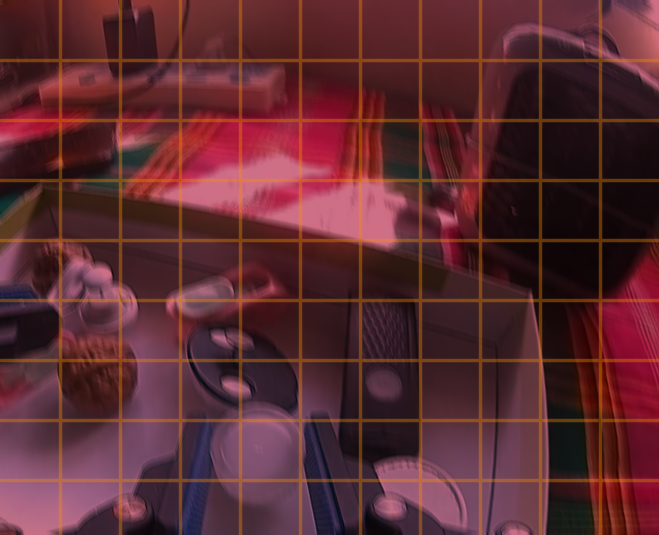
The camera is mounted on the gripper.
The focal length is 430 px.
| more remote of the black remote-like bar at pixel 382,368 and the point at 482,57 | the point at 482,57 |
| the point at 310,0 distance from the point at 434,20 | 135 millimetres |
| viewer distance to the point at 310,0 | 410 millimetres |
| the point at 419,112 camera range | 408 millimetres |
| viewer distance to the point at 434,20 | 395 millimetres |
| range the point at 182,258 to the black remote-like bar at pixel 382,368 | 108 millimetres |
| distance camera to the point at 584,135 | 169 millimetres |
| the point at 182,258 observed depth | 191 millimetres |
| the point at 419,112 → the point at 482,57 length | 108 millimetres |
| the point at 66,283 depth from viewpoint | 142 millimetres |
